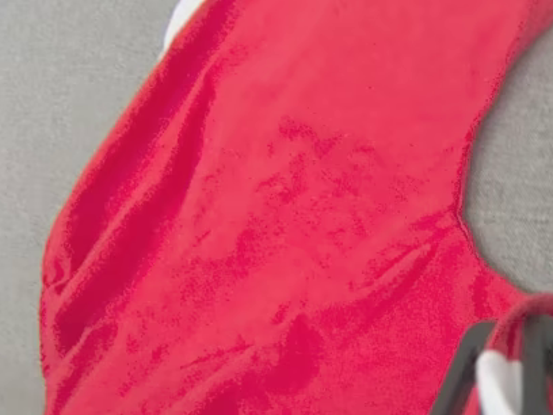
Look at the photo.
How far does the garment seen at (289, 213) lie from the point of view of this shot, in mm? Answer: roughly 261 mm
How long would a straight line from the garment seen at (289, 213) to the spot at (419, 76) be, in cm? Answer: roughly 7.0 cm
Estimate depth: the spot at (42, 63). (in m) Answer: roughly 0.537 m
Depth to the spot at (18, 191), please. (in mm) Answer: roughly 522 mm
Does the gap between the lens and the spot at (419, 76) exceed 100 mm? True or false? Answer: true
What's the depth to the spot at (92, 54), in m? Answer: roughly 0.468 m
